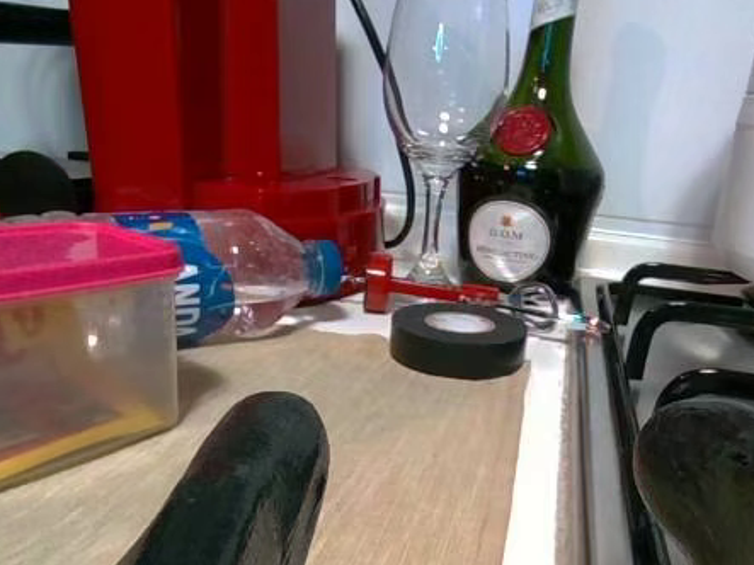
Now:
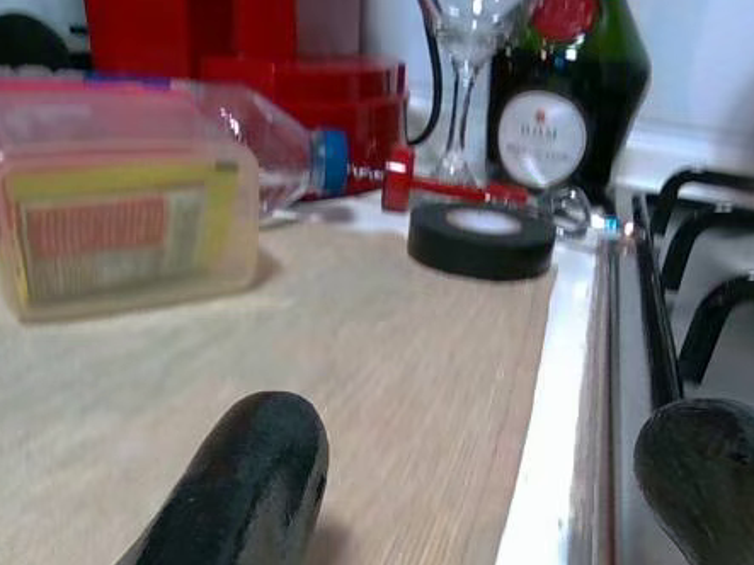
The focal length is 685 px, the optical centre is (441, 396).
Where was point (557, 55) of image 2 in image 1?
[518, 166]
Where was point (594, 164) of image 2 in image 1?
[559, 259]
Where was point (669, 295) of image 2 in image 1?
[634, 382]
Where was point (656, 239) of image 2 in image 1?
[619, 328]
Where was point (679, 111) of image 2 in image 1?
[633, 208]
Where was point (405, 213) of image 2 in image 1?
[387, 316]
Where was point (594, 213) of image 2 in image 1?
[562, 306]
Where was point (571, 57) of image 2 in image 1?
[531, 167]
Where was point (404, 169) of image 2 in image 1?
[383, 273]
